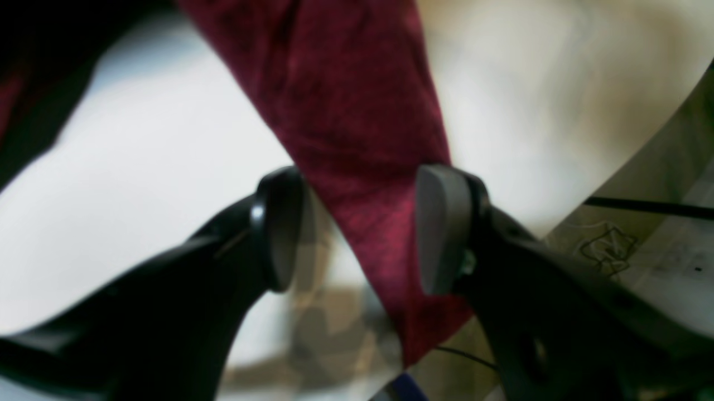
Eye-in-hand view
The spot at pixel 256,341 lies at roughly 5.1in from the camera.
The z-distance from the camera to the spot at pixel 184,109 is 4.1in.
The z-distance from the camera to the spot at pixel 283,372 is 5.3in.
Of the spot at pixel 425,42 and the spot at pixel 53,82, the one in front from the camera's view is the spot at pixel 53,82.
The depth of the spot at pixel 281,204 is 3.6in.
